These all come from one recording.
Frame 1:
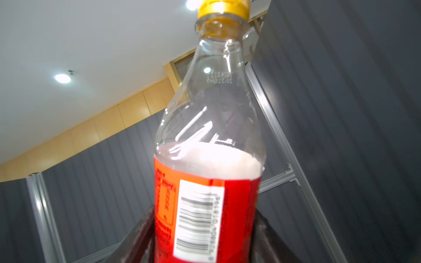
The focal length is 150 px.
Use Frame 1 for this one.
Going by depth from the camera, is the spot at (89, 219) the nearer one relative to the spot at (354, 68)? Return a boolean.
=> False
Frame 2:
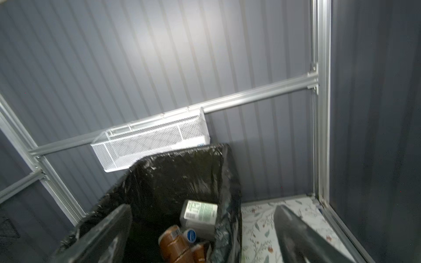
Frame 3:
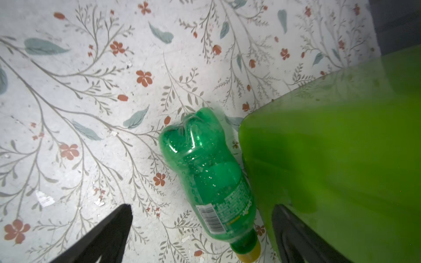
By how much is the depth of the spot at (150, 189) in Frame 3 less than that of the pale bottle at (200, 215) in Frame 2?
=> 270 mm
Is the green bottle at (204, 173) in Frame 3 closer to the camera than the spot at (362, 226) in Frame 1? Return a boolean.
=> True
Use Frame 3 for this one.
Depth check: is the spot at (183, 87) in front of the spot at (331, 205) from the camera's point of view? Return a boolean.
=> False
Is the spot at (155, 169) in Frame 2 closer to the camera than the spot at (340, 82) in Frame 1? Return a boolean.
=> False
